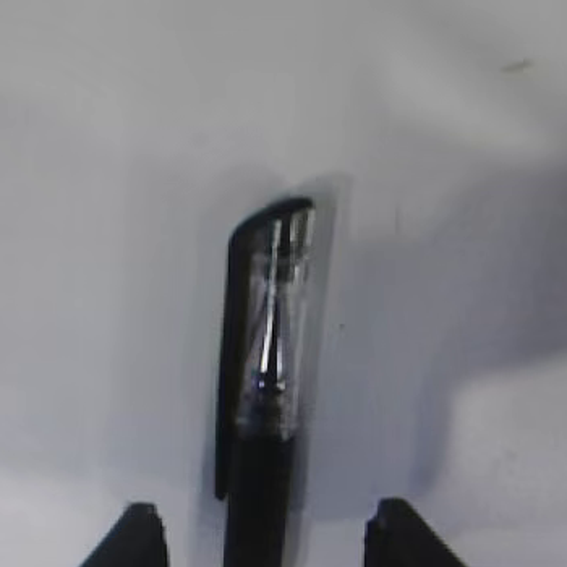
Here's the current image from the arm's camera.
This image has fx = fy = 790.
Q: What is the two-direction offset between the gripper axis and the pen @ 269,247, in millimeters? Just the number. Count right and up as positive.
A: 2, 39
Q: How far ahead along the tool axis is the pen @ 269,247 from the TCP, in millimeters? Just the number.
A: 16
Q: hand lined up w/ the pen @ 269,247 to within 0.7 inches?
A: No
